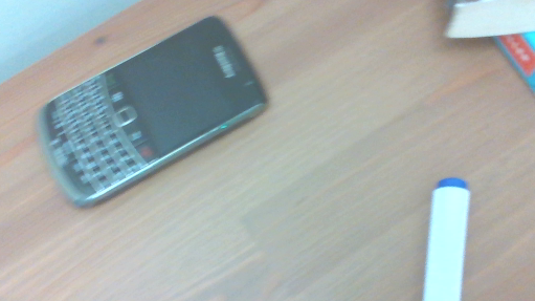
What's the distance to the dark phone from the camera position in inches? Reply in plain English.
The camera is 11.7 inches from the dark phone.
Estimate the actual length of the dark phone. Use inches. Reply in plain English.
Roughly 4.1 inches.
